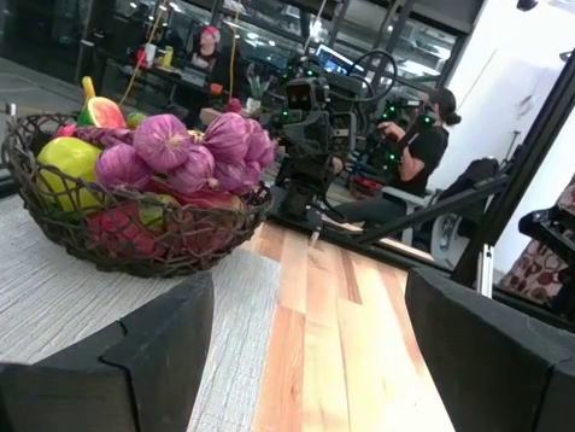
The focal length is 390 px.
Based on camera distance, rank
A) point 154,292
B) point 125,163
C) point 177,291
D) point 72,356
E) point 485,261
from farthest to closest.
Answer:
point 485,261 → point 154,292 → point 125,163 → point 177,291 → point 72,356

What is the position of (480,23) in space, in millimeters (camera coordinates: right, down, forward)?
(2030, -2027, 4172)

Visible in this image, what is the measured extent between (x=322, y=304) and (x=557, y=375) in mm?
481

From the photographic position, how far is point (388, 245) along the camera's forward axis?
84.5 cm

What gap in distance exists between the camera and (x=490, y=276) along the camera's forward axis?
0.75 m

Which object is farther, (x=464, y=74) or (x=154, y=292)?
(x=464, y=74)

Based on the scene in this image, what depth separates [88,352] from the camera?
2.38 inches

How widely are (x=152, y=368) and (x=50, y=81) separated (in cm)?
567.4

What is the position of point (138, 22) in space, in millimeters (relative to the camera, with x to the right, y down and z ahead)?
(-1589, -2055, 4084)

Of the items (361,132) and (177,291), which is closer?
(177,291)

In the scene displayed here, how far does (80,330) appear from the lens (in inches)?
12.60

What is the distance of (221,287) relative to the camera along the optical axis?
0.47m

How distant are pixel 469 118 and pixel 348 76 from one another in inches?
168.56

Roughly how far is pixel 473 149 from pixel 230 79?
2.78m

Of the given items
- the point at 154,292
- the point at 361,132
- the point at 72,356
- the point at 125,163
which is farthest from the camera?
the point at 361,132

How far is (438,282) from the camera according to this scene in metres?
0.09

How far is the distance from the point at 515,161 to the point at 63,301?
0.76m

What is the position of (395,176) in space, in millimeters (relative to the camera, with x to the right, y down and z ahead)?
(698, -253, 2548)

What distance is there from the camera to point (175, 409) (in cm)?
7.7

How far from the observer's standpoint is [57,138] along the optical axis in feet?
1.20

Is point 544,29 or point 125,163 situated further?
point 544,29

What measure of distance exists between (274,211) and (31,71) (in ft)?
17.31

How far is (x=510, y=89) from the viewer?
13.975 ft
